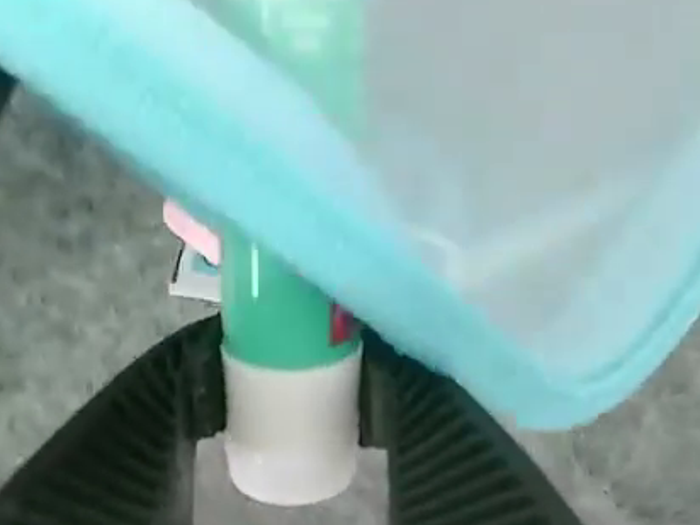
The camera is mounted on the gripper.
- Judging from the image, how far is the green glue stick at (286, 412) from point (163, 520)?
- 3.3 centimeters
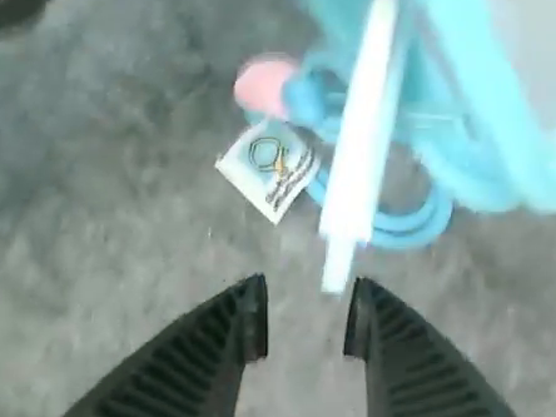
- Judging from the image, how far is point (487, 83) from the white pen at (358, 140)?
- 2.6 centimeters
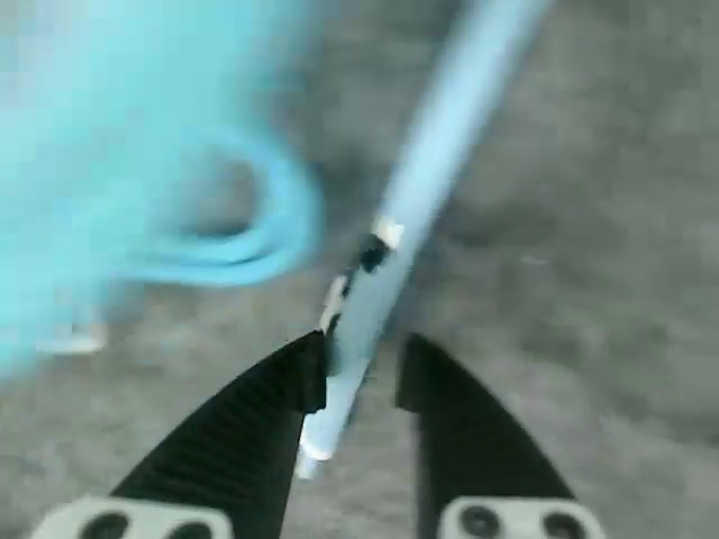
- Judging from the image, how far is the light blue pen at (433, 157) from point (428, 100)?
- 1.2 centimeters
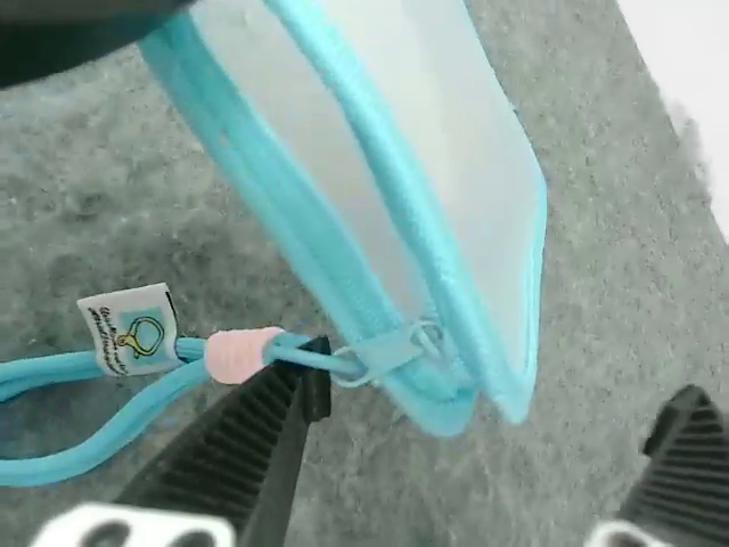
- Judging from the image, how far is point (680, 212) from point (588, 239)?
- 9.4 centimeters
